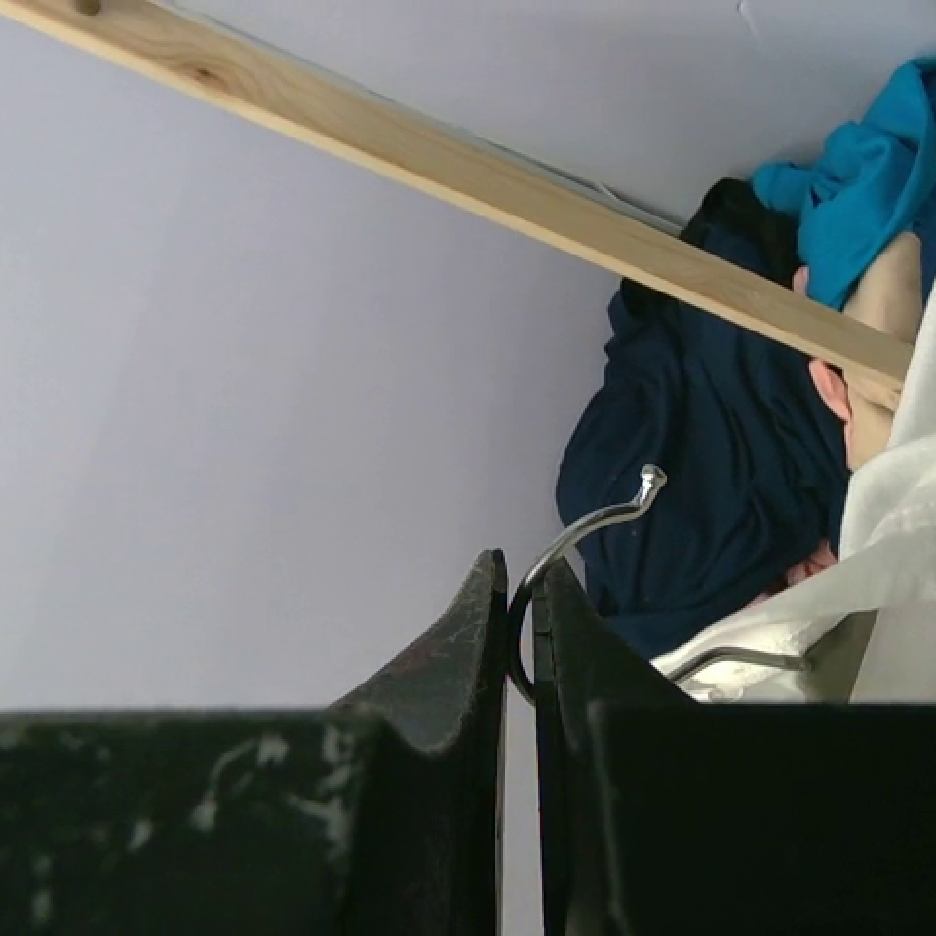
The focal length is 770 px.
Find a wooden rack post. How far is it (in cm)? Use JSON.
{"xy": [143, 38], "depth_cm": 28.3}
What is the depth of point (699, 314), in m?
0.630
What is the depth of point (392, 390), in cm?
67.8
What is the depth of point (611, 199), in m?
0.748
